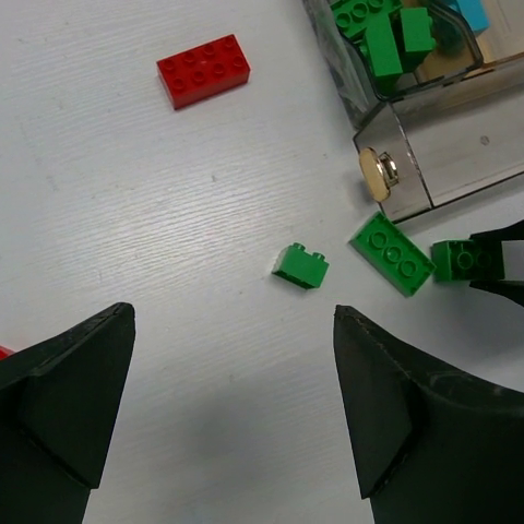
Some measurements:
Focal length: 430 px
1. To tow the red lego located at (198,73) farther from the green lego located at (380,242), which way should the robot drag it, left or right?
Left.
2. Which side of the green lego located at (380,242), left or right in the camera view, faces away from the red lego located at (198,73)?
Right.
3. Taking the top-left corner as the origin, which would have the minimum y pixel coordinate, the red lego located at (198,73) or the green lego located at (380,242)?
The red lego.
